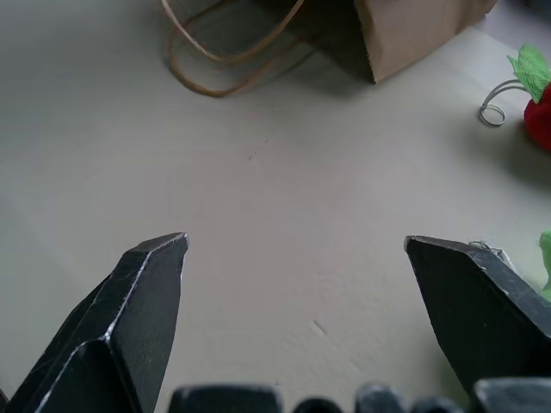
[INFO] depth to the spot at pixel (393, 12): 224 mm
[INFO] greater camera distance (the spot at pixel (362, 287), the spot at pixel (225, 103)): the spot at pixel (225, 103)
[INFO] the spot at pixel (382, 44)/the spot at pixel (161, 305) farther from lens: the spot at pixel (382, 44)
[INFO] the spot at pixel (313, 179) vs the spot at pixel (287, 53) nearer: the spot at pixel (313, 179)
